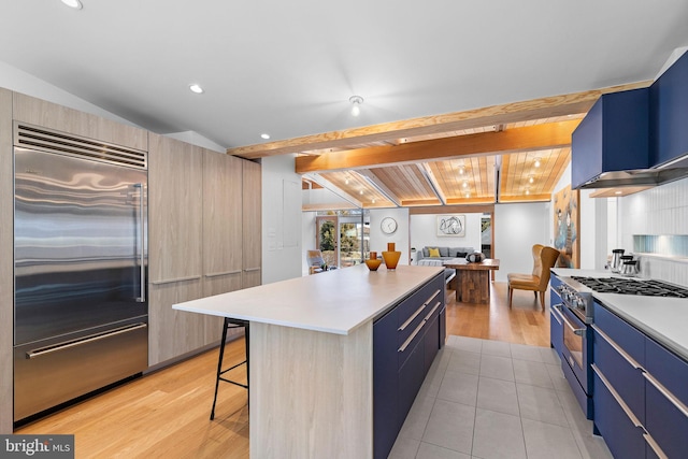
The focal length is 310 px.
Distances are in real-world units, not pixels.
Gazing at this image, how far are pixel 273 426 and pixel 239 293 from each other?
2.51ft

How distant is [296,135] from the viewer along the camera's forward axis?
3.40 m

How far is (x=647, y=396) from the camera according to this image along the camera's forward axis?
1.22m

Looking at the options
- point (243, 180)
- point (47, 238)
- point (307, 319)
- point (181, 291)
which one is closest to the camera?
point (307, 319)

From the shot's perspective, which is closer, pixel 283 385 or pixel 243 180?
pixel 283 385

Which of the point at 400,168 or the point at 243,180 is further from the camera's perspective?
the point at 400,168

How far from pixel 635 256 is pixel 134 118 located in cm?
474

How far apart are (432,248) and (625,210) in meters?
7.54

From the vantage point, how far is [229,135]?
135 inches

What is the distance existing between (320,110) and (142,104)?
1606 mm

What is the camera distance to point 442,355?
3193 mm

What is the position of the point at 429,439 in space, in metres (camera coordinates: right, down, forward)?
(0.52, 1.26, 1.86)

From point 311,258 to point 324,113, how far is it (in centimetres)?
643

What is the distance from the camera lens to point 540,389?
2473mm

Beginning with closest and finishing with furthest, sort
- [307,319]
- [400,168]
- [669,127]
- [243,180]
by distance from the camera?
[307,319] < [669,127] < [243,180] < [400,168]

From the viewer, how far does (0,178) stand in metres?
1.88

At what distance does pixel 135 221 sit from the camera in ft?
8.52

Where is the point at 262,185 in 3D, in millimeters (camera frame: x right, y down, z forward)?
(-1081, -587, 4109)

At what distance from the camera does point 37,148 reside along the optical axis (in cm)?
204

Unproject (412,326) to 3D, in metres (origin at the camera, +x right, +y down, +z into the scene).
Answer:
(0.47, 0.66, 2.11)

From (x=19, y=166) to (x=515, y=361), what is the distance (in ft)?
13.9

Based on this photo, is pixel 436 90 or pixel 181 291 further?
pixel 181 291

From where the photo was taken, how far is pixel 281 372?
1.54 m
